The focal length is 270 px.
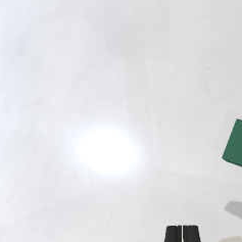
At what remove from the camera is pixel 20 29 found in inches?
11.15

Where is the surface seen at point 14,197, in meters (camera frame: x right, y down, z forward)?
(-0.084, 0.065, 0.233)

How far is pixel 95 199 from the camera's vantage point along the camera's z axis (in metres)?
0.188

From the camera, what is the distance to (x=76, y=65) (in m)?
0.232

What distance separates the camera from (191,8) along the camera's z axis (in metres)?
0.186

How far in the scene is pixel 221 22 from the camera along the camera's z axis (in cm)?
17.0

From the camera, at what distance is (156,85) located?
185 mm

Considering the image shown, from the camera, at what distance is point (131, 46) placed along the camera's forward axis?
0.676 ft

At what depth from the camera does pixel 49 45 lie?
0.255 m

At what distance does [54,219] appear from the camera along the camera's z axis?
0.204 meters
